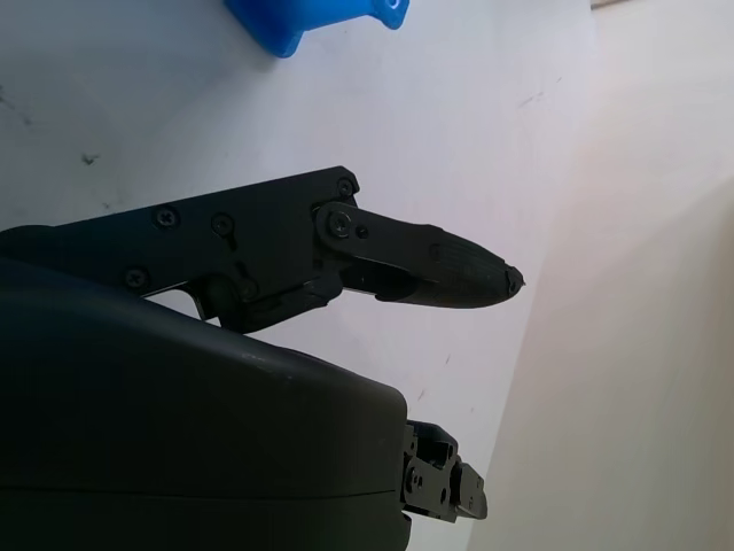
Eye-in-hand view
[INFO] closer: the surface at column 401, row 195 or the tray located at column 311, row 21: The tray located at column 311, row 21.
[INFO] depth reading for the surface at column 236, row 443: 6.2cm.
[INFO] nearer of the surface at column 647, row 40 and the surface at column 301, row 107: The surface at column 301, row 107.
